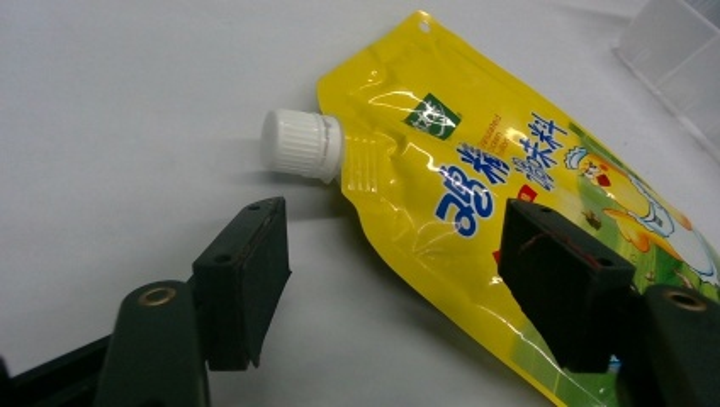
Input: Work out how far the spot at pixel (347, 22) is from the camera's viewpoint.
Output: 19.6 cm
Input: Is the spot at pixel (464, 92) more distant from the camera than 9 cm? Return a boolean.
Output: True
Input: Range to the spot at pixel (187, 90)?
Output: 13.7 cm
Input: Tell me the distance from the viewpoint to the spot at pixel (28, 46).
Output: 12.4 cm
